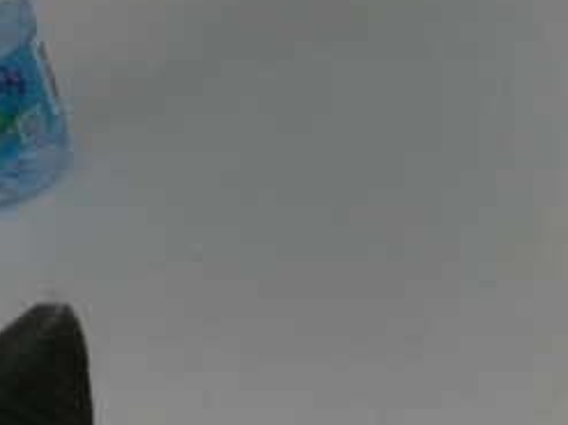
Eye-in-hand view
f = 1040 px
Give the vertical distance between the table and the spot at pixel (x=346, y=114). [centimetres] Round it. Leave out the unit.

0

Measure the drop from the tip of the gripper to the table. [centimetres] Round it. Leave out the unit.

14

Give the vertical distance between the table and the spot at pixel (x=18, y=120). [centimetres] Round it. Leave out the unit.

4

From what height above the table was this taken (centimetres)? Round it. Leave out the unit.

24

